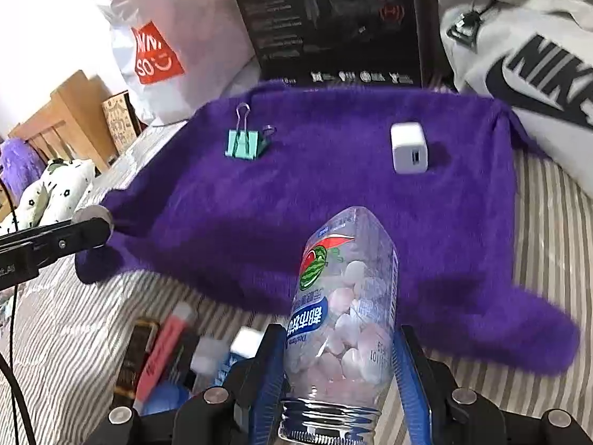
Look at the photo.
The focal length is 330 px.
Question: What's the depth of the white charger cube @ [410, 149] in this frame?
Answer: In this image, the depth of the white charger cube @ [410, 149] is roughly 9.0 in.

Question: From this photo, how wide is the white charger cube @ [410, 149]?
Answer: The width across the white charger cube @ [410, 149] works out to 1.0 in.

Question: What is the distance between the camera and the dark bar @ [138, 357]?
Answer: The distance from the camera to the dark bar @ [138, 357] comes out to 7.5 in.

Question: Work out which of the teal binder clip @ [244, 143] and the pink marker @ [164, 346] is closer to the camera.
Answer: The teal binder clip @ [244, 143] and the pink marker @ [164, 346] differ in depth, and the closer of them is the pink marker.

